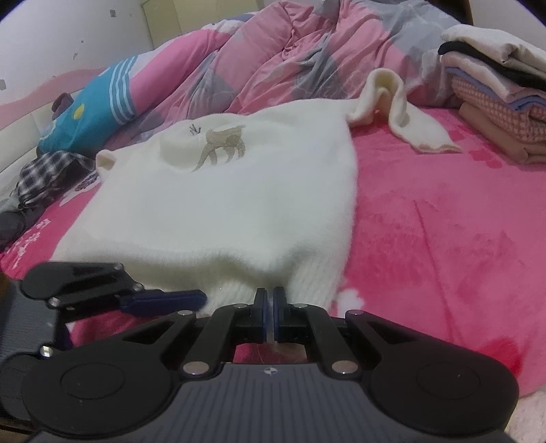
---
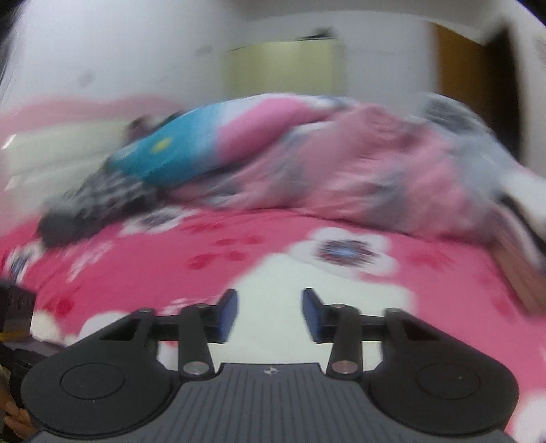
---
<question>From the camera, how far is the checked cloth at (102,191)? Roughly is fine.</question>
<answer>Around 720 mm.</answer>
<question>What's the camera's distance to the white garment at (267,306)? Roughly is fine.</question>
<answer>Around 313 mm.</answer>
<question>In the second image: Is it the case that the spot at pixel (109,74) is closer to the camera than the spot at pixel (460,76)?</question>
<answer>Yes.</answer>
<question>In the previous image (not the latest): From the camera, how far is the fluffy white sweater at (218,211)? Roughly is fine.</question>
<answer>Around 236 mm.</answer>
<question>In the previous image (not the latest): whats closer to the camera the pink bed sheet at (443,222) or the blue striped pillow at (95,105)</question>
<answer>The pink bed sheet.</answer>
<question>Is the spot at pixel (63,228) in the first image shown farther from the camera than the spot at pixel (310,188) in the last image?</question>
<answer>No.</answer>
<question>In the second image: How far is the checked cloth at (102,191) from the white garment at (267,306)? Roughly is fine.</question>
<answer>Around 734 mm.</answer>
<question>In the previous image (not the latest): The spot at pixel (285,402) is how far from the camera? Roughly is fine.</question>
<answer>Around 44 mm.</answer>
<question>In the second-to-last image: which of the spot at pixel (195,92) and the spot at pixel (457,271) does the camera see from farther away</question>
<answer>The spot at pixel (195,92).</answer>
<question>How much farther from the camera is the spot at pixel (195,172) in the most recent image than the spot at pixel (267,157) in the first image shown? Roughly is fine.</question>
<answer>516 mm.</answer>
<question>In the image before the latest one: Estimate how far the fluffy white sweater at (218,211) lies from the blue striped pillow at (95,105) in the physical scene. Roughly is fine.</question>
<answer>Around 732 mm.</answer>
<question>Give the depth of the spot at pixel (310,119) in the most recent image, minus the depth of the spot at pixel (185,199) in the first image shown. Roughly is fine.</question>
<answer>517 mm.</answer>
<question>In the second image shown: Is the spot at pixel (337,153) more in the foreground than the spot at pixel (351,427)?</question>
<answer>No.</answer>
